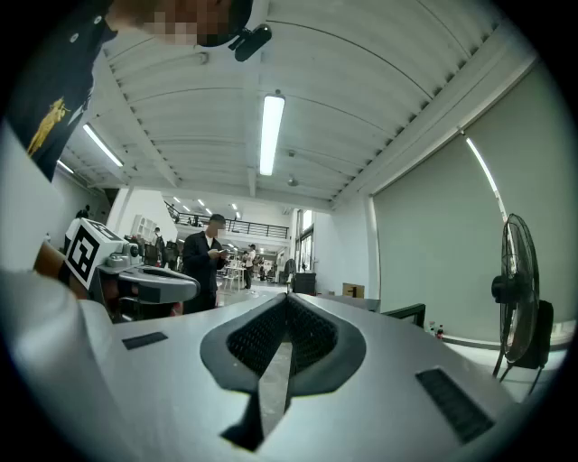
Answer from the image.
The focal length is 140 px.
2.8 m — is the surface at (x=242, y=161) closer than that to the camera? Answer in JSON. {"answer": true}
So how far away from us is the surface at (x=245, y=176) in this picture in meters? Answer in JSON. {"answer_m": 2.65}
Work out how far the surface at (x=348, y=243) is from the camera's viewpoint. Measure in meters. Answer in JSON. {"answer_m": 2.60}
Give me the depth of the surface at (x=402, y=301). Measure in meters. Answer in JSON. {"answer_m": 1.41}
How much distance lies between the surface at (x=245, y=176) and the surface at (x=352, y=121), point to point in meters? Answer in JSON. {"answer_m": 2.15}
Let me know the depth of the surface at (x=343, y=210). Measure in meters. Answer in JSON. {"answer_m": 2.91}
what is distance between the surface at (x=406, y=155) and the surface at (x=402, y=301)
Measure in meters. Answer in JSON. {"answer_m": 2.01}
